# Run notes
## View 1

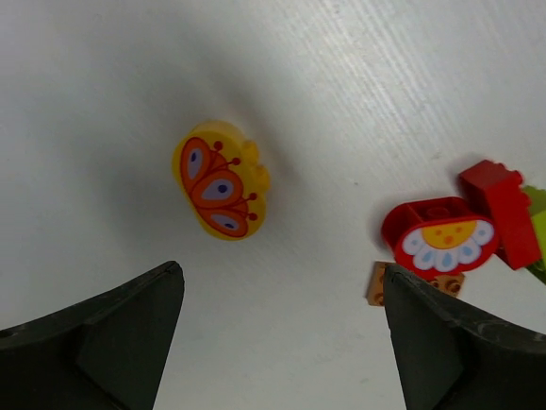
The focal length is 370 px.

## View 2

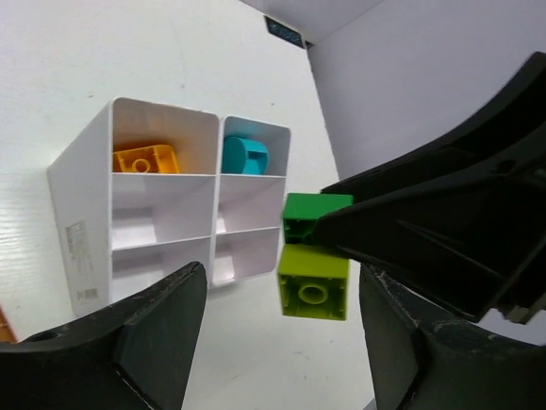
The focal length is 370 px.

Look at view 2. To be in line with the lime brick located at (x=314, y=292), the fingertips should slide 0.015 metres right.
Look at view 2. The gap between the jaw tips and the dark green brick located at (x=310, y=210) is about 0.036 metres.
